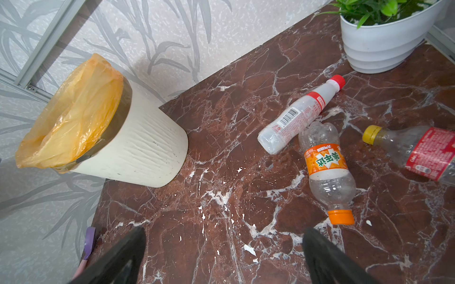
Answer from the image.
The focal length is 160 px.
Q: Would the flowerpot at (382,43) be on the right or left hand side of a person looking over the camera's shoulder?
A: right
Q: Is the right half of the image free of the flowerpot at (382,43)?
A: no
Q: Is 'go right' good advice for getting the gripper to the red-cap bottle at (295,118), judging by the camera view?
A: yes
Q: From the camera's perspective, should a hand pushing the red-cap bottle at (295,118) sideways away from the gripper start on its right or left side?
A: left
